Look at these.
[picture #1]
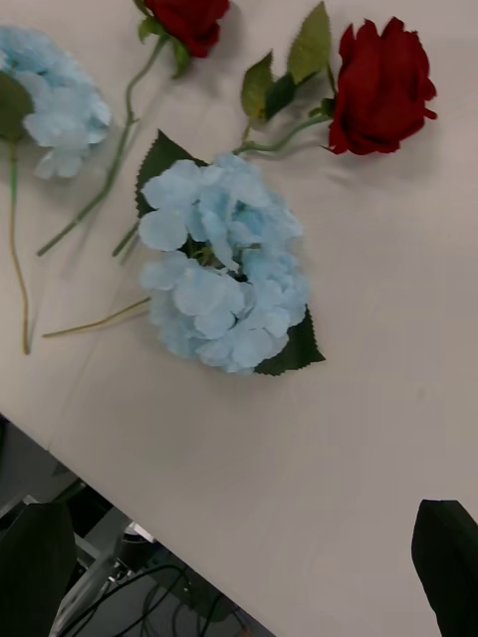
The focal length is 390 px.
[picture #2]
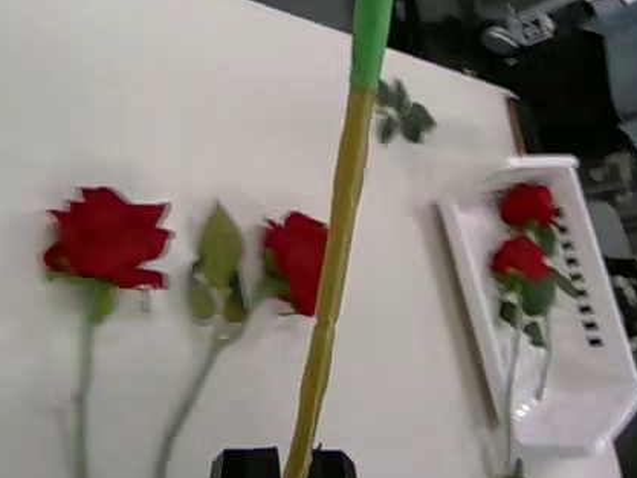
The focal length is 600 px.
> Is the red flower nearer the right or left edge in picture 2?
Left
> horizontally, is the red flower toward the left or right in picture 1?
Right
